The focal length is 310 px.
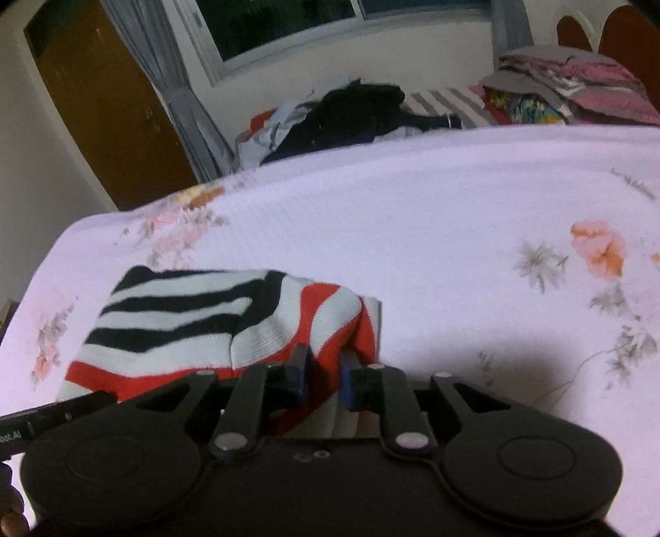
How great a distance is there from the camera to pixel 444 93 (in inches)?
48.57

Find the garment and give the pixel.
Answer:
(206, 313)

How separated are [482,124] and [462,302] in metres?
1.082

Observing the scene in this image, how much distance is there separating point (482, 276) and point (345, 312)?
0.334 ft

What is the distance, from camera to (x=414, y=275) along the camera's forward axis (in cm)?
20.1

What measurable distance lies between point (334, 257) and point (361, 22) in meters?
1.618

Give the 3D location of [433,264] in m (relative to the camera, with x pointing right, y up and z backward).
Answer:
(0.075, 0.011, -0.202)

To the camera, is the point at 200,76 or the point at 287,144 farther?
the point at 200,76

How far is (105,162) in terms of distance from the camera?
164.2cm

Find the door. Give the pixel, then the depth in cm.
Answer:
(111, 108), 136.4 cm

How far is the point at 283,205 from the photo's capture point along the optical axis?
307 millimetres

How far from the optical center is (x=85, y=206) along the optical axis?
1.742 metres

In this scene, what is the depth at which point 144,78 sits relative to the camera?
1267mm

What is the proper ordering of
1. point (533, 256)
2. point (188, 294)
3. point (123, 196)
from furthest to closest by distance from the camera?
point (123, 196), point (188, 294), point (533, 256)

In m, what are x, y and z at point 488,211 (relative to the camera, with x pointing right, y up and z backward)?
(0.131, 0.056, -0.216)

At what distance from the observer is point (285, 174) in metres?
0.354

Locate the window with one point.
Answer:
[288,24]

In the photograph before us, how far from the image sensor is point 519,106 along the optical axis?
78.7 centimetres

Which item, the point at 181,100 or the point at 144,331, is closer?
the point at 144,331

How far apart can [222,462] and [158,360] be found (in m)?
0.145
